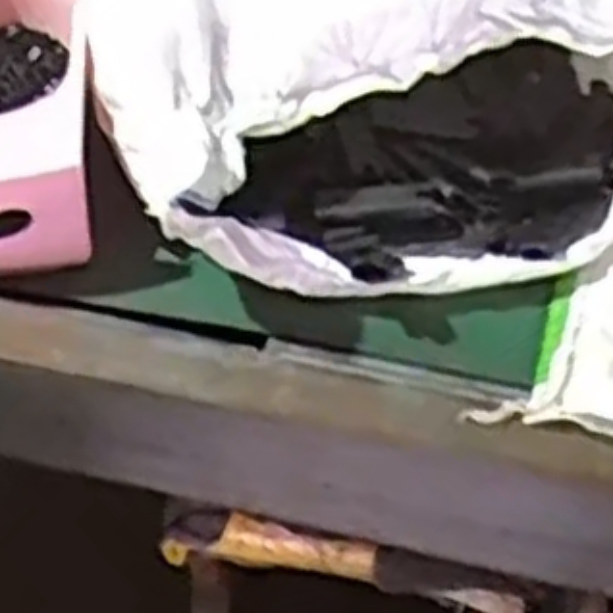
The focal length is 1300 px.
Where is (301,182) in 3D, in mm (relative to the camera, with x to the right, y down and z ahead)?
(-4, -87, 902)

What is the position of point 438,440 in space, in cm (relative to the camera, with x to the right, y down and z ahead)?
(7.6, 7.7, 75.9)

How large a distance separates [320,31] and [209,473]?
0.292m

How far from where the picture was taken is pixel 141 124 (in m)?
0.843

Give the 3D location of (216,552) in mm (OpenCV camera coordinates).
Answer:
(-73, 199, 1057)

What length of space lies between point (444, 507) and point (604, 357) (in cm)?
13.4

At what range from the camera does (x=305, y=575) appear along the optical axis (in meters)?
1.096

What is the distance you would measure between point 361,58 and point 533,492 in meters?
0.294

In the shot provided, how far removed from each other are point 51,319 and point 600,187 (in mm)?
391

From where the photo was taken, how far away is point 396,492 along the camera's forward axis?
785 mm

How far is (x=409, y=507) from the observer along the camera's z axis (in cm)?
79.2

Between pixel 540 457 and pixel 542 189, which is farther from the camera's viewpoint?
pixel 542 189

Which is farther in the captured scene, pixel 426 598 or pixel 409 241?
pixel 426 598

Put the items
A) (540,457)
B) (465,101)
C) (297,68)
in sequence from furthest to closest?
(465,101) → (297,68) → (540,457)

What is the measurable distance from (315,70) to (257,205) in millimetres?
121

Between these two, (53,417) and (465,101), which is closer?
(53,417)

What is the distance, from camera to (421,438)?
75.4 centimetres

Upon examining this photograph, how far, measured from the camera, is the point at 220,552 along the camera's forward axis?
3.474ft

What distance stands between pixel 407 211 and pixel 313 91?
0.108 meters

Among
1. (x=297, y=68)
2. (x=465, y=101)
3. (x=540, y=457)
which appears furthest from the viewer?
(x=465, y=101)

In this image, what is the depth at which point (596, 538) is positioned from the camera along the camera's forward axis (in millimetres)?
765

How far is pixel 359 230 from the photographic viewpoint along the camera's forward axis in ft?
2.938

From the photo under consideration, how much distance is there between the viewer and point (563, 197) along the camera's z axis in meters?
0.914
